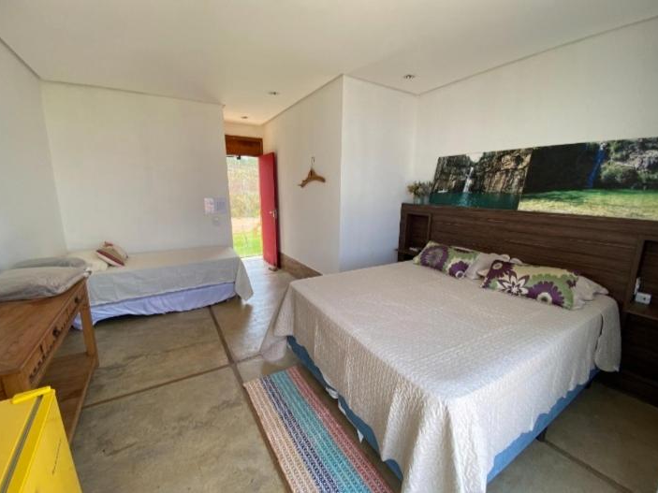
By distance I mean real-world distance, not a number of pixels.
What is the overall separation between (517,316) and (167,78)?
3918 millimetres

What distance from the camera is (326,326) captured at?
5.97 feet

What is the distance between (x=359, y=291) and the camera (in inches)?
86.6

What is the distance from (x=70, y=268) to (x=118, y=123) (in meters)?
2.45

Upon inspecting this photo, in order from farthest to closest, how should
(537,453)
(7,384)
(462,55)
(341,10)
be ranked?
(462,55) > (341,10) > (537,453) > (7,384)

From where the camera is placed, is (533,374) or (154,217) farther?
(154,217)

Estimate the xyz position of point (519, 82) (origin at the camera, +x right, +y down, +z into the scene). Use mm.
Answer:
(1725, -1486, 2590)

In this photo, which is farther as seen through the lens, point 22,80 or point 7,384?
point 22,80

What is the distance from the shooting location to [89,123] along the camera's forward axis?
3.42m

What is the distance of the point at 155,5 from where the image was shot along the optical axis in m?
1.86

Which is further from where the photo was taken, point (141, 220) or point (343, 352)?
point (141, 220)

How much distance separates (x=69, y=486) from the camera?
102cm

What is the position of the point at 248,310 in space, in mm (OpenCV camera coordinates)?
(-968, 767, 3456)

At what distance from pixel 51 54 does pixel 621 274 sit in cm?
497

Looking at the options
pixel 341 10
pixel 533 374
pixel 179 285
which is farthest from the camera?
pixel 179 285

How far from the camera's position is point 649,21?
6.28ft

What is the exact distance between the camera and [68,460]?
1067mm

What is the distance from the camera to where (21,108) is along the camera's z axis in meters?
2.72

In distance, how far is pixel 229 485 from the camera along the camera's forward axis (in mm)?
1441

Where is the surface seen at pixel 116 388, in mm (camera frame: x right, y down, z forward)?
(-1559, 1045, 2112)

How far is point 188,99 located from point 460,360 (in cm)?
435

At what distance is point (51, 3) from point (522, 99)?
361 cm

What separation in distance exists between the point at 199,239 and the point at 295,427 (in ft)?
10.8
